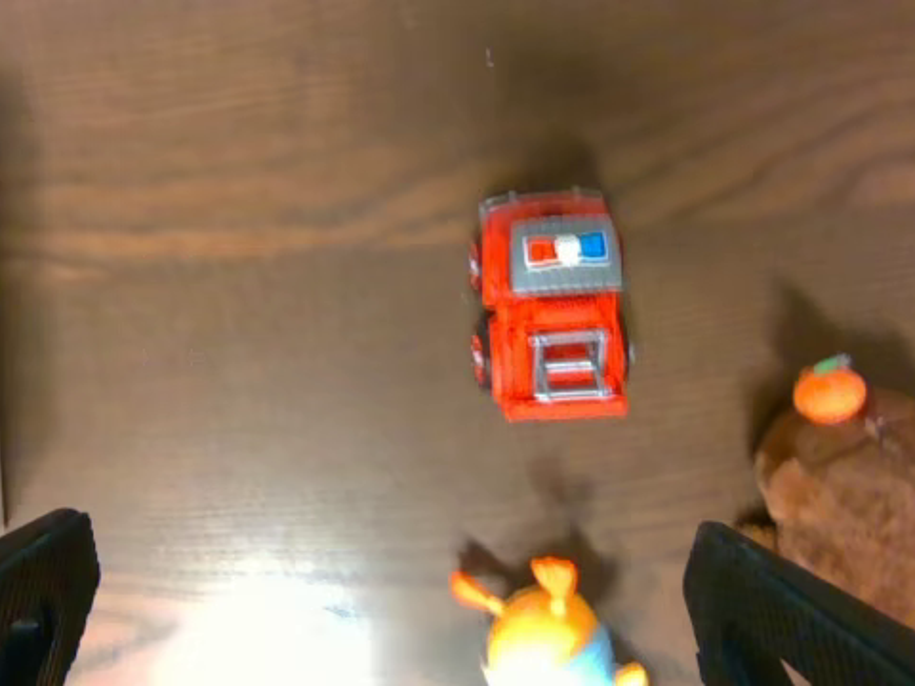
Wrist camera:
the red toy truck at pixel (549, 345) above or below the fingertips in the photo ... Above
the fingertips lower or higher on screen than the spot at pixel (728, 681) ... Higher
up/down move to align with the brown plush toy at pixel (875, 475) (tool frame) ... Down: 7.1 cm
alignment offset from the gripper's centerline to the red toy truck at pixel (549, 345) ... Right: 6.6 cm / down: 3.4 cm
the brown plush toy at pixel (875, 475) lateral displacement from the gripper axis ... Right: 18.5 cm
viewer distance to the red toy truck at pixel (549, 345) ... 24.7 cm
